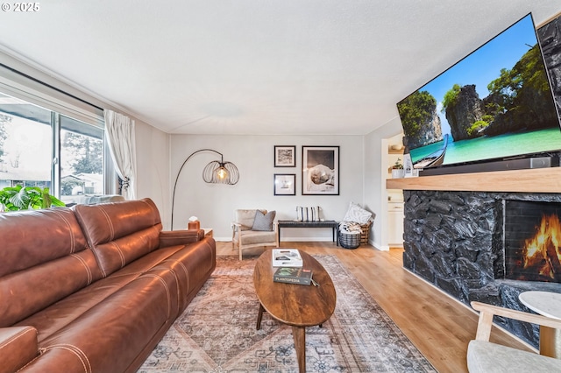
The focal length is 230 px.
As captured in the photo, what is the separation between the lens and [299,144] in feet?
16.6

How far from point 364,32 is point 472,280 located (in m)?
2.48

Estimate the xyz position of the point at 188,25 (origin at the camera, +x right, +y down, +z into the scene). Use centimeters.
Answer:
(-67, -117, 164)

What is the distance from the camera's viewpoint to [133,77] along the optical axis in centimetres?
245

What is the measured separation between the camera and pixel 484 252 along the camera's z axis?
210 centimetres

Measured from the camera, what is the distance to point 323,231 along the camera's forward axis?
16.5 ft

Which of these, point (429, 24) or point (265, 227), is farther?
point (265, 227)

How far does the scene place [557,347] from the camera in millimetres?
1171

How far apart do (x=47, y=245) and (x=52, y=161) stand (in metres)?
1.62

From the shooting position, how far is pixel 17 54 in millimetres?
2025

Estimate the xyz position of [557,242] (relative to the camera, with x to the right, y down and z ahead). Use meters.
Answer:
(2.22, 0.45, 1.81)

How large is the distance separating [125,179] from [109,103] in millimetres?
1097

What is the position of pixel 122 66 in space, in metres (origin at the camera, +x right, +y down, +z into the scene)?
(-1.56, -1.18, 2.23)

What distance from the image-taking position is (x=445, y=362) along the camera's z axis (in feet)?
5.19

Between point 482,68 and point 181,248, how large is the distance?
3320 millimetres

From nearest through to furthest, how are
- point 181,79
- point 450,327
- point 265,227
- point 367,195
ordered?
point 450,327 → point 181,79 → point 265,227 → point 367,195

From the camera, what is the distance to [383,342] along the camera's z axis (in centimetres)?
178

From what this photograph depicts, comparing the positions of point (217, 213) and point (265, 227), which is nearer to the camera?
point (265, 227)

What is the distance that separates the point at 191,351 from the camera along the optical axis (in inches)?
65.9

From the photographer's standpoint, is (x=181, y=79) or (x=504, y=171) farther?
(x=181, y=79)

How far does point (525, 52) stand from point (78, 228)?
349 centimetres

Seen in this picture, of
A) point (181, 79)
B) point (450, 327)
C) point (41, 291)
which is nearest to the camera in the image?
point (41, 291)

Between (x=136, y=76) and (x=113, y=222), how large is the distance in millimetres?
1552
